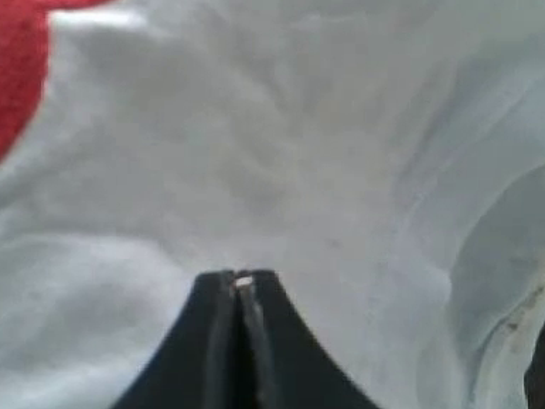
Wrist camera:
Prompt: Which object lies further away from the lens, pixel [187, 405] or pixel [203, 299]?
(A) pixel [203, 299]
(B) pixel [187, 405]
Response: (A) pixel [203, 299]

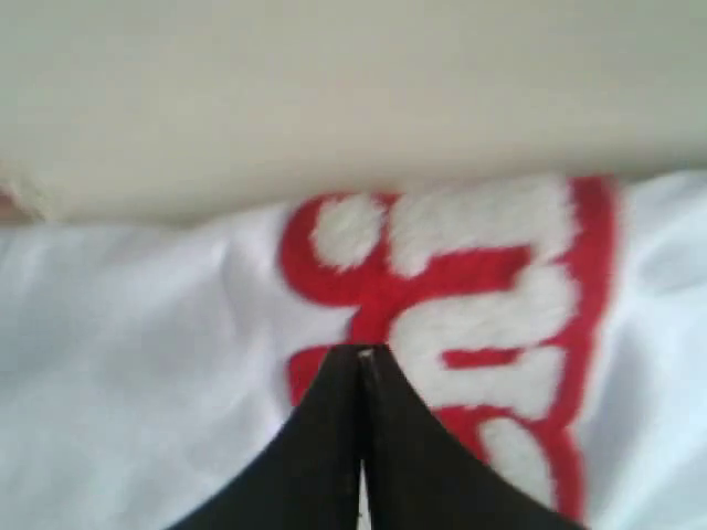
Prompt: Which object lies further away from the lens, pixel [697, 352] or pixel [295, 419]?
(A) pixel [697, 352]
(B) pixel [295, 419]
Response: (A) pixel [697, 352]

